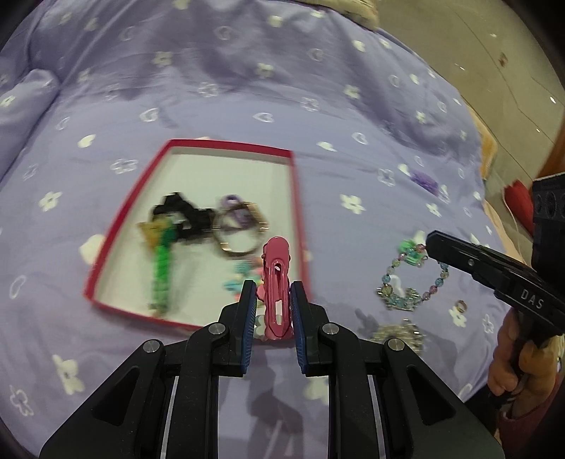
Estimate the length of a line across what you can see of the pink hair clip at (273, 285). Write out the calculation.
Real size ≈ 6.0 cm
Endpoints: (272, 237), (276, 340)
Size in pixels = √((276 − 272)² + (340 − 237)²) = 103 px
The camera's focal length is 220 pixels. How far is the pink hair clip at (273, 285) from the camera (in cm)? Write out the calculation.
Distance from the camera = focal length × real size / size in pixels = 220 × 6.0 / 103 = 12.8 cm
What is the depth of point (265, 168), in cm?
34.4
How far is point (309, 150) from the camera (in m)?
0.388
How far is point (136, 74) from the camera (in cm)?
31.7
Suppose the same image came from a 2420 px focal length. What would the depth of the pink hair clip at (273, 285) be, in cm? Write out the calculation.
Distance from the camera = focal length × real size / size in pixels = 2420 × 6.0 / 103 = 141.0 cm
